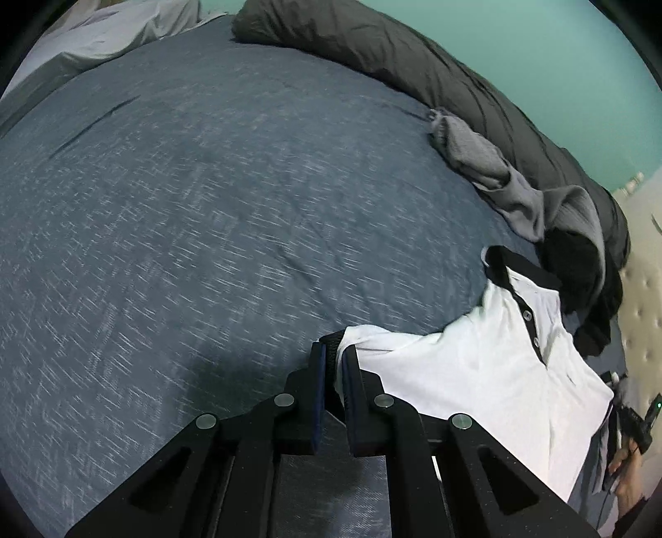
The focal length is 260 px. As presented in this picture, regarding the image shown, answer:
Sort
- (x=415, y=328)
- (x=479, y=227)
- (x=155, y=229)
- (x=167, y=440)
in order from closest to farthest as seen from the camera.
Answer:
(x=167, y=440) → (x=155, y=229) → (x=415, y=328) → (x=479, y=227)

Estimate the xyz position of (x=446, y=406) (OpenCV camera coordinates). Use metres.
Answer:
(0.091, 0.098, 0.168)

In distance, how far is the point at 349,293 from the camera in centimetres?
20.4

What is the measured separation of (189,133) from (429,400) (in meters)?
0.350

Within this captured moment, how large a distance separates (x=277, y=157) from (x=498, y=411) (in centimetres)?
35.3

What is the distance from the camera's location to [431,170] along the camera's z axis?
0.353 m

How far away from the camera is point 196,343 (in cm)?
14.5

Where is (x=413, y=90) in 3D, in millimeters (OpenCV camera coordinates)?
(214, -490, 493)

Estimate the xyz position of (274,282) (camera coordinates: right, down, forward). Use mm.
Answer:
(-41, 1, 185)

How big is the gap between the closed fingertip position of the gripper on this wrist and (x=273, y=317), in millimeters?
59

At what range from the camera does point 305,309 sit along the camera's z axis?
0.185 meters

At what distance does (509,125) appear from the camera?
52.6cm

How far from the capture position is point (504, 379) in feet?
0.680

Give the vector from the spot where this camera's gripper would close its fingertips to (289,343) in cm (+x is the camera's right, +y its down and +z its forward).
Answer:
(-2.8, 0.7, 3.8)

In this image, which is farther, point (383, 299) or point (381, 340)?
point (383, 299)

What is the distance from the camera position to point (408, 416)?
0.228ft

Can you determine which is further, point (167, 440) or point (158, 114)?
point (158, 114)

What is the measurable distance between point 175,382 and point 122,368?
0.040 metres

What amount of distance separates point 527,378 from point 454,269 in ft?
0.547

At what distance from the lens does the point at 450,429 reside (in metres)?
0.064

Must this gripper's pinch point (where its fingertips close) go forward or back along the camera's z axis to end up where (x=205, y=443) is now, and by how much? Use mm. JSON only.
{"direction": "back", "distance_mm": 73}

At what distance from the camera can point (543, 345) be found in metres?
0.261

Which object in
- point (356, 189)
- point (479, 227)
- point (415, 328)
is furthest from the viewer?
point (479, 227)

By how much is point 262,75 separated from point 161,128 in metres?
0.241

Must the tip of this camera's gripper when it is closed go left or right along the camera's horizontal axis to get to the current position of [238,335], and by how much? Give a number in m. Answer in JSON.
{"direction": "left", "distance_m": 0.060}

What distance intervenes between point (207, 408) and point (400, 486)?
0.128 m
